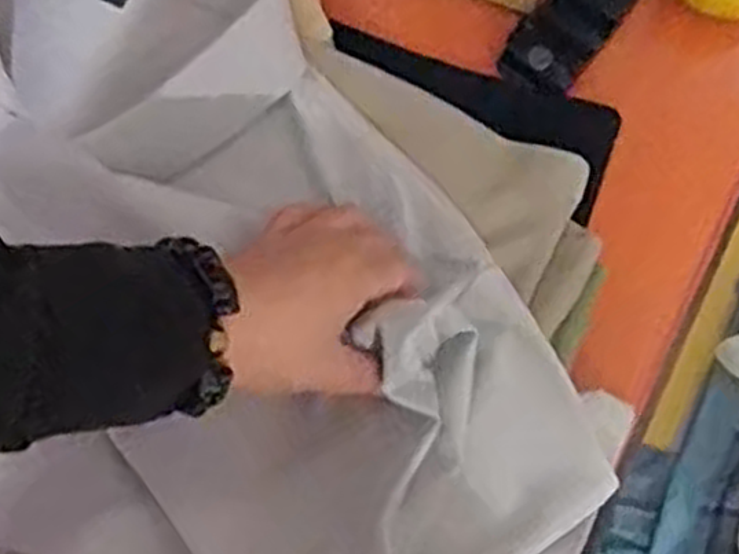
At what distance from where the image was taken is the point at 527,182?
53.1 cm

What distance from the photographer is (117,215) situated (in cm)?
50.1

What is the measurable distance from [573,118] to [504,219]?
67 mm

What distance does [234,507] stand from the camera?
484mm

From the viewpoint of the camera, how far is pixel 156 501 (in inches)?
19.35

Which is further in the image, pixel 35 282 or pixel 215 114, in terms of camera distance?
pixel 215 114

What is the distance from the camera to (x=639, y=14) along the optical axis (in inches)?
22.03

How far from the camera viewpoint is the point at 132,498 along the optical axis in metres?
0.494

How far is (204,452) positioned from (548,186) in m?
0.215

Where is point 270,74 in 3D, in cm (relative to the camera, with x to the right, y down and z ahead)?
(-4.8, -9.9, 51.6)

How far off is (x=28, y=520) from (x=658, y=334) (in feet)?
1.042

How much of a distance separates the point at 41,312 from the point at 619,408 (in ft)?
0.906

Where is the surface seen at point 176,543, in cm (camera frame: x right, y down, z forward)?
(-8.8, 12.3, 48.8)

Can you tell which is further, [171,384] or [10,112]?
[10,112]

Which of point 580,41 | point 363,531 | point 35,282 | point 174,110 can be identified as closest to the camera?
point 35,282

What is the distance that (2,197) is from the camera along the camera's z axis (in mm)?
500

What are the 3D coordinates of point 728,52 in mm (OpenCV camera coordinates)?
(194, -122, 547)

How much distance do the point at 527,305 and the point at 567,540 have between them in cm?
11.6

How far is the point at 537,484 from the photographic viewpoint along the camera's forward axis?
0.483 meters

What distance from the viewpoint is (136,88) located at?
52.0 centimetres

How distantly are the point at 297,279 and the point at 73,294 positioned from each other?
3.76 inches

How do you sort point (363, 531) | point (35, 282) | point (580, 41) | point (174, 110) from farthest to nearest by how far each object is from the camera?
point (580, 41), point (174, 110), point (363, 531), point (35, 282)

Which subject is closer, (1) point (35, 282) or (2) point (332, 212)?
(1) point (35, 282)
